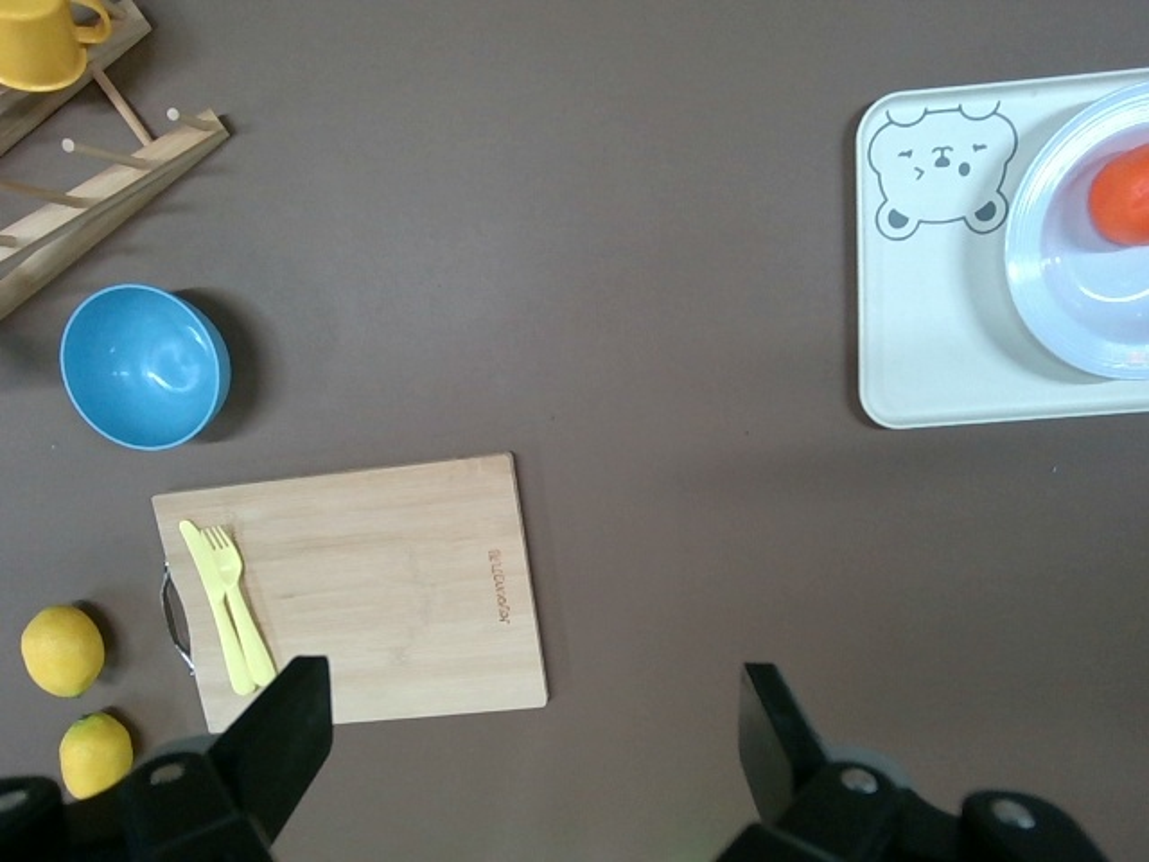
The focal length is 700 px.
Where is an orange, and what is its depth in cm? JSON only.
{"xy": [1122, 193], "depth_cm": 50.6}
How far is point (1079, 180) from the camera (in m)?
0.542
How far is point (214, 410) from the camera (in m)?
0.571
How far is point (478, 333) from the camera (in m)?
0.593
